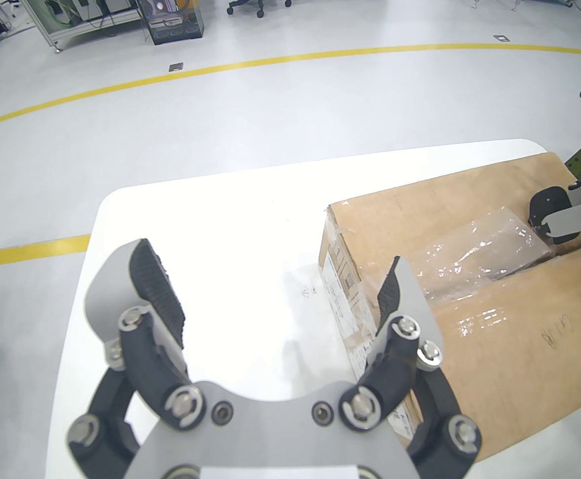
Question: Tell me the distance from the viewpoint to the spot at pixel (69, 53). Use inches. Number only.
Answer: 81.6

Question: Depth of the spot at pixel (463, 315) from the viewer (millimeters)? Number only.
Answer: 197

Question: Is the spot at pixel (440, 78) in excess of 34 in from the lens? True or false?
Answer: True

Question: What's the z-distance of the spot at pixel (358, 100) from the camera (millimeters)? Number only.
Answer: 1622

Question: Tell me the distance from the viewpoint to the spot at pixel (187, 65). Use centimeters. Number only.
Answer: 186.4

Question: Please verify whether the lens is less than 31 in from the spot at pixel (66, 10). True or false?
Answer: False

